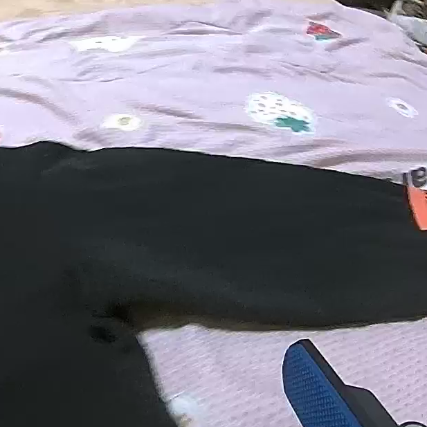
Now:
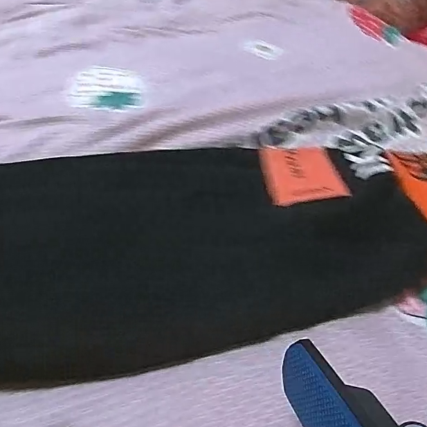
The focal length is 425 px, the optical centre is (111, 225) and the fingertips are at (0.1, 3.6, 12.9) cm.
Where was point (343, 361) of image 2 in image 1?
out of view
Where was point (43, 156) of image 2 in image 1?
[243, 155]
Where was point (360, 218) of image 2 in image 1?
out of view
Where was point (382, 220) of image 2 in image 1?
out of view
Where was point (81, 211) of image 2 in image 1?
[281, 203]
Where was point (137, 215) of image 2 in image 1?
[324, 215]
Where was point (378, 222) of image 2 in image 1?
out of view
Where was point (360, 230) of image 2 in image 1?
out of view
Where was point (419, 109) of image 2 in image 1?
out of view
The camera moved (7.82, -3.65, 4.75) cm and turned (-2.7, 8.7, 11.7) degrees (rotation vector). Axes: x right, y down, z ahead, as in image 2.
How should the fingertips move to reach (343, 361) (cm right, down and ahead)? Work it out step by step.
In image 1: out of view, so can't triangulate
Estimated depth ~ 15.0 cm
Right of the camera ~ 9.6 cm
Down from the camera ~ 5.6 cm
Offset = (right, down, depth) - fingertips = (9.6, 5.6, 15.0) - (0.1, 3.6, 12.9) = (9.5, 2.0, 2.1) cm
Between the fingers? no
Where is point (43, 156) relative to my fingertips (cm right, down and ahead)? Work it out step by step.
In image 1: (243, 155)
Lens distortion: small
Corrected for the turn = (243, 155) rotated by (2.7, -8.7, -11.7) degrees = (158, 119)
Shift in x = 158 - 43 = 115 px
Pixels from centre = 158 - 111 = 47 px
Depth = (focal length * move right - pixels from centre * move ahead) / shift = (425 * 7.82 - 47 * 4.75) / 115 = (3323.5 - 223.25) / 115 = 3100.25 / 115 = 27.0 cm
Right of the camera = (x - centre x) * depth / focal length = (43 - 111) * 27.0 / 425 = -4.3 cm
Down from the camera = (y - centre y) * depth / focal length = (156 - 225) * 27.0 / 425 = -4.4 cm
Offset = (right, down, depth) - fingertips = (-4.3, -4.4, 27.0) - (0.1, 3.6, 12.9) = (-4.4, -8.0, 14.1) cm
Between the fingers? no
